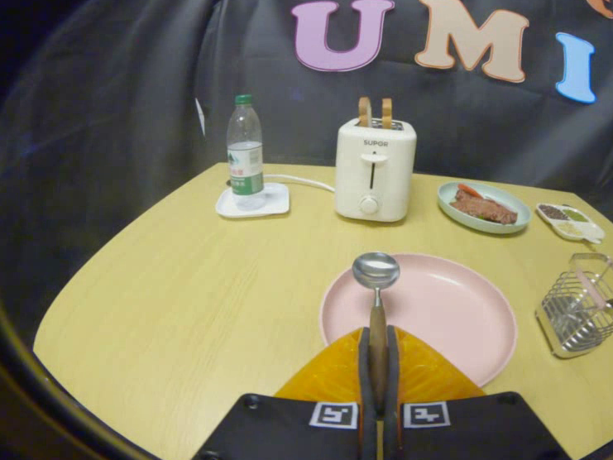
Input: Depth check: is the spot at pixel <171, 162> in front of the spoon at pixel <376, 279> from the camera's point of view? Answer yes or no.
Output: no
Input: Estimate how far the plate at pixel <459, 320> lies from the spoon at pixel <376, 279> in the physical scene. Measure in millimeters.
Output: 118 millimeters
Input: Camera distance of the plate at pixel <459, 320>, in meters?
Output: 0.238 meters
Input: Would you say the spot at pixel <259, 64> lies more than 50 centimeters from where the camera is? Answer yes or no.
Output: yes
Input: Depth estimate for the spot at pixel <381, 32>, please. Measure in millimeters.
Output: 534 millimeters
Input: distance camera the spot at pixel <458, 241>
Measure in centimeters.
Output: 38.6 centimeters
